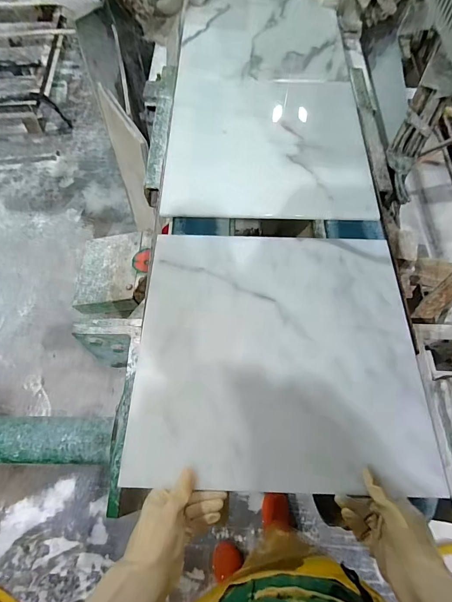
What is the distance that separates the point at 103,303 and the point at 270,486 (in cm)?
81.1

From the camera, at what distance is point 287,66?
3.127 ft

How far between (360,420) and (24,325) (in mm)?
1366

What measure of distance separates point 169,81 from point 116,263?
0.535m

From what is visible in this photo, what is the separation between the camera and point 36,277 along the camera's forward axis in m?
1.497

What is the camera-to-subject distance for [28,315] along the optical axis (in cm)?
141.6

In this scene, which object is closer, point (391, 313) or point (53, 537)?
point (391, 313)

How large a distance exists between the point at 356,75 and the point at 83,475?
4.853ft

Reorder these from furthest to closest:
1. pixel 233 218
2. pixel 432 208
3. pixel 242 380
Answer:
pixel 432 208
pixel 233 218
pixel 242 380

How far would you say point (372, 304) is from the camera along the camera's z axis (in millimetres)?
603

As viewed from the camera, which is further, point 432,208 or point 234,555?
point 432,208

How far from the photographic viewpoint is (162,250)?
65.2 cm

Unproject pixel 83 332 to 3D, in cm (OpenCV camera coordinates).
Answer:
(-27.1, 6.2, 64.0)

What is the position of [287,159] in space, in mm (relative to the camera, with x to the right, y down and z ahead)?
(139, -318, 788)

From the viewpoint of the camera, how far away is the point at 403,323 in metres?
0.580

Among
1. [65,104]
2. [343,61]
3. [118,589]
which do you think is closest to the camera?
[118,589]

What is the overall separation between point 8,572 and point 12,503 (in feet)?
0.638

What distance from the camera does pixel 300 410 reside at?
1.687 ft

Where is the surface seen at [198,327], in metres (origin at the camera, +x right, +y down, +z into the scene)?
(-0.047, 0.047, 0.574)

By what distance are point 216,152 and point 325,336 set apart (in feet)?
1.614

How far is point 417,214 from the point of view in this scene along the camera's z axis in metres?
1.663

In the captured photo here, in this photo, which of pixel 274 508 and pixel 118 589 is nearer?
pixel 118 589

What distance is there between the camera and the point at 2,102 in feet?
5.691
